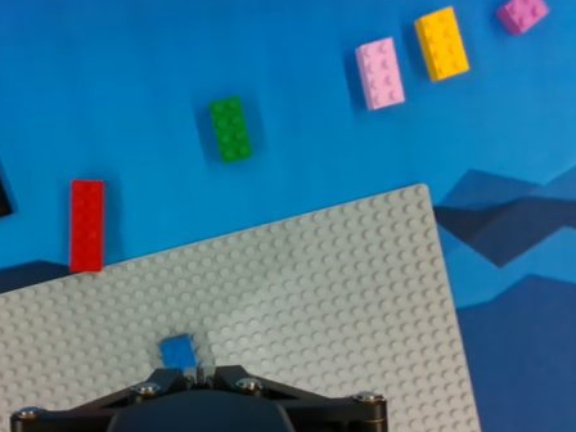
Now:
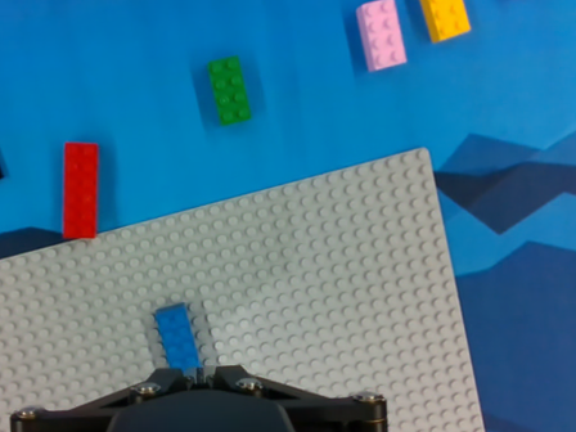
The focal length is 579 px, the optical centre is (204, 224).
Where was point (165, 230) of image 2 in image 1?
[168, 263]
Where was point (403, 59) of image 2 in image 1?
[401, 98]
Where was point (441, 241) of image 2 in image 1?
[441, 274]
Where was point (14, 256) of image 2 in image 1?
[24, 288]
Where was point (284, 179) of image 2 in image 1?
[285, 213]
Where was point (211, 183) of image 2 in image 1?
[214, 217]
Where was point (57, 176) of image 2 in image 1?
[64, 212]
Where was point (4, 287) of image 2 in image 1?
[14, 318]
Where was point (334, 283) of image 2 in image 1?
[336, 315]
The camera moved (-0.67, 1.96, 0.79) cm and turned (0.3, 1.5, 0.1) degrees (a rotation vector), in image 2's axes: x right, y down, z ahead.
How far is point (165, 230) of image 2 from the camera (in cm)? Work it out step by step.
Same point in image 1: (168, 263)
Lens distortion: small
Corrected for the turn = (168, 263) rotated by (-0.3, -1.5, -0.1) degrees = (153, 266)
Shift in y = 266 - 230 = 36 px
Pixels from centre = 266 - 224 = 42 px
Depth = (focal length * move down - pixels from centre * move ahead) / shift = (579 * 1.96 - 42 * 0.79) / 36 = (1134.84 - 33.18) / 36 = 1101.66 / 36 = 30.6 cm
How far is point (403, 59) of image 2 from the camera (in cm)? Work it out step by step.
Same point in image 1: (401, 98)
Lens distortion: small
Corrected for the turn = (401, 98) rotated by (-0.3, -1.5, -0.1) degrees = (384, 102)
Shift in y = 102 - 59 = 43 px
Pixels from centre = 102 - 224 = -122 px
Depth = (focal length * move down - pixels from centre * move ahead) / shift = (579 * 1.96 - (-122) * 0.79) / 43 = (1134.84 - (-96.38)) / 43 = 1231.22 / 43 = 28.6 cm
